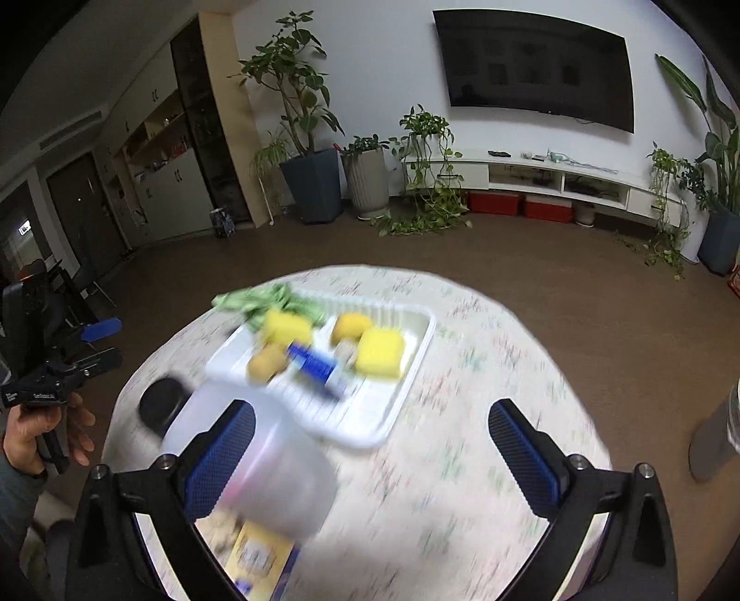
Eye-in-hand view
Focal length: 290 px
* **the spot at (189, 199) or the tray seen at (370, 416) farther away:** The spot at (189, 199)
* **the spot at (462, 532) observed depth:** 18.4cm
